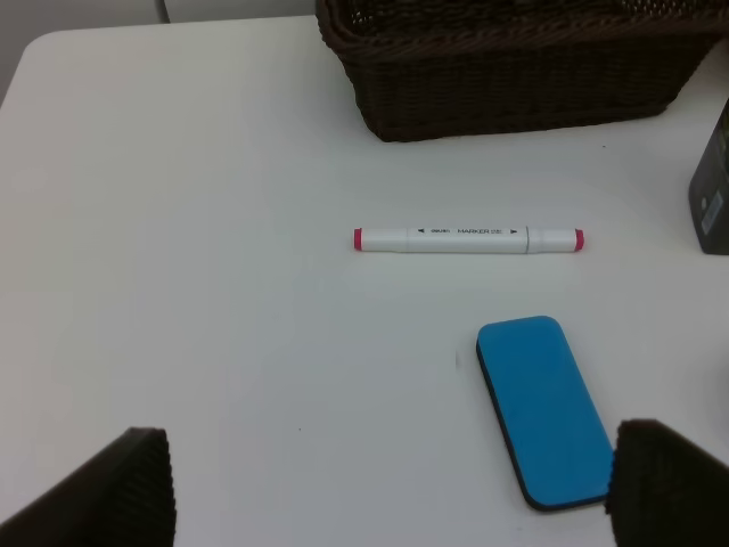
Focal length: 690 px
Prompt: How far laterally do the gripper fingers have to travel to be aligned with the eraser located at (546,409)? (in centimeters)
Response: 9.2 cm right, more or less.

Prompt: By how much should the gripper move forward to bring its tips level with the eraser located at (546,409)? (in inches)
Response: Still 8.3 in.

